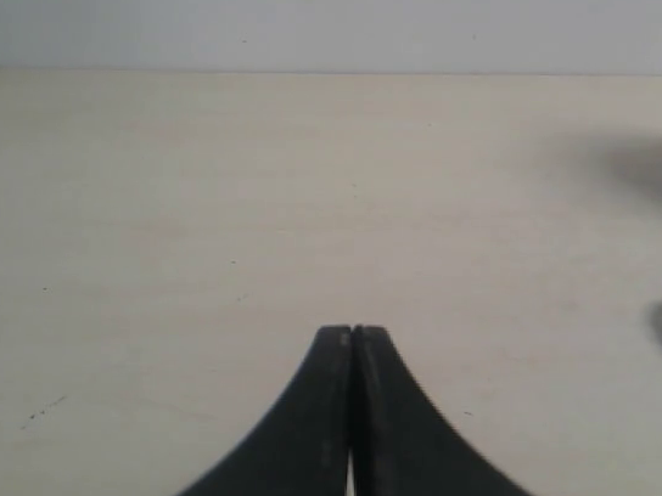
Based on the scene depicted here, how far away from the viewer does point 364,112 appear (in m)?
0.58

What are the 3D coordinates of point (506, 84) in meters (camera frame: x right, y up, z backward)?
(0.193, 0.180, -0.644)

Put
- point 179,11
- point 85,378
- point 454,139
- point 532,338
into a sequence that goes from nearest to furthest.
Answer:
point 85,378 < point 532,338 < point 454,139 < point 179,11

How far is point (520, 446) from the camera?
30.1cm

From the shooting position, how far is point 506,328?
0.36 meters

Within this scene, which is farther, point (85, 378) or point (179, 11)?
point (179, 11)

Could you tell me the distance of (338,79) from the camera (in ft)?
2.11

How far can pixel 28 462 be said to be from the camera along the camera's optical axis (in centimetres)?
29.1

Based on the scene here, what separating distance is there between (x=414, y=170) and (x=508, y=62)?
0.26 m

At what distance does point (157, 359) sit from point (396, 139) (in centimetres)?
30.1

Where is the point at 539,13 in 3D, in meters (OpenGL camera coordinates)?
(0.228, 0.256, -0.636)

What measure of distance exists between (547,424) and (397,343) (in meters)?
0.09

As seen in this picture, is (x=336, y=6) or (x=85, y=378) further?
(x=336, y=6)

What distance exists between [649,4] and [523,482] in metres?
0.57

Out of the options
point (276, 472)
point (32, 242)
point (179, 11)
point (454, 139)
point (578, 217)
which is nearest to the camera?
point (276, 472)

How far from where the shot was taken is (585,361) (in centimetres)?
34.3

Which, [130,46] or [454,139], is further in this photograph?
[130,46]

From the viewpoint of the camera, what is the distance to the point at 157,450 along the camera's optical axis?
0.974 feet

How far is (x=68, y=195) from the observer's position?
1.504 ft

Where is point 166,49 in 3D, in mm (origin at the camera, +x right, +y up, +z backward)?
(-175, 212, -635)

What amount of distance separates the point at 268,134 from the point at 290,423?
1.570 feet

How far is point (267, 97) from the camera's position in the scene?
0.60 metres

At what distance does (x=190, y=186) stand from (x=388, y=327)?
206 millimetres
